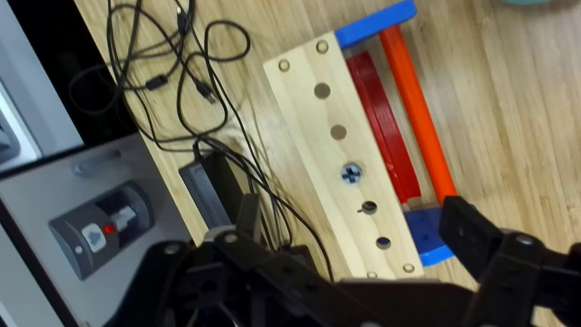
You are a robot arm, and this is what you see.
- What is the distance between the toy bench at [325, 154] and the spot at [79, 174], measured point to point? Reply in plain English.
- 514 mm or so.
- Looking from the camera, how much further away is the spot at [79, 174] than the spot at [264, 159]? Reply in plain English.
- by 135 mm
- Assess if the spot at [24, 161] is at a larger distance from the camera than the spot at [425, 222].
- yes
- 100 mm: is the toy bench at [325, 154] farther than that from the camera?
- yes
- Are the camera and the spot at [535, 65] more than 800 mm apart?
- no
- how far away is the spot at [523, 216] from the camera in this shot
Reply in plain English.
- Looks like 409 mm.
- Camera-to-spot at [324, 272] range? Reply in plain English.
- 514 mm from the camera.
